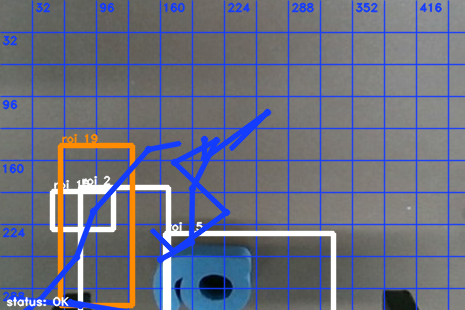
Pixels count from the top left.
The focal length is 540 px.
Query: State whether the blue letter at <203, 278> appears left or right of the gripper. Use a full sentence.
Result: Measured against the claw, the blue letter at <203, 278> lies left.
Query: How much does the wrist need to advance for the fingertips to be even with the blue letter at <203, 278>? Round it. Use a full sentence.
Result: Along the gripper's pointing direction, the blue letter at <203, 278> lies ahead of the fingertips by 2 cm.
